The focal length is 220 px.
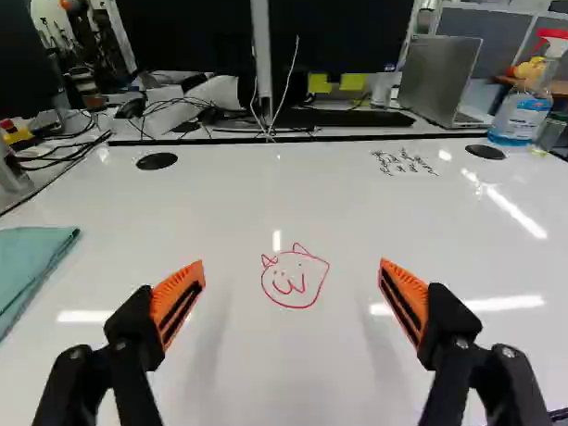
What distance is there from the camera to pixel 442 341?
4.16 inches

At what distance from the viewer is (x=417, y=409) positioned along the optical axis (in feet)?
0.564

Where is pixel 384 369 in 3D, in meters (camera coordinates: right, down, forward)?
(0.092, 0.143, 0.196)

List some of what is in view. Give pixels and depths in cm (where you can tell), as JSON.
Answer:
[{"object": "small glass", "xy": [550, 131]}, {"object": "laptop", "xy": [441, 79], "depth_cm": 65.8}]

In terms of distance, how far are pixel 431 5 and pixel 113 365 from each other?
3668mm

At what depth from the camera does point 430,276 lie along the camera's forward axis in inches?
10.80

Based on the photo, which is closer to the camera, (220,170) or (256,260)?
(256,260)

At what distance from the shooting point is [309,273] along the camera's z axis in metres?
0.282

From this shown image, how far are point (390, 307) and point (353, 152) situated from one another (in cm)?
42.3

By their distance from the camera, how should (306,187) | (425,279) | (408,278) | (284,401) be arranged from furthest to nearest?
(306,187)
(425,279)
(284,401)
(408,278)

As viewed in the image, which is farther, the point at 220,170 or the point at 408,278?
the point at 220,170

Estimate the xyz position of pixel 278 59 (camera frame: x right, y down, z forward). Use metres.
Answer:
(-0.015, -0.400, 0.582)

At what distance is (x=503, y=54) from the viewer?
2154 millimetres

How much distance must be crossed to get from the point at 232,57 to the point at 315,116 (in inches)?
11.28

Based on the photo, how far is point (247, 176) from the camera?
474 millimetres

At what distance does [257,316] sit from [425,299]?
0.562ft

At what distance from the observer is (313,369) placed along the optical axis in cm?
19.6

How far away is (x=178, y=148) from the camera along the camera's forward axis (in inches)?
23.14
